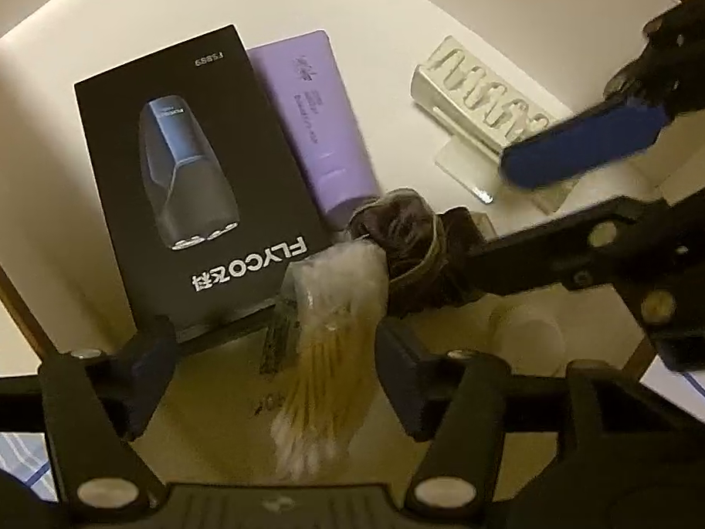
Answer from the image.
(1) To keep the black product box @ column 205, row 197 in view, which half of the photo should you cover, the left or right?
Solution: right
(2) Is the black product box @ column 205, row 197's pixel x-coordinate greater than half the image width?
Solution: no
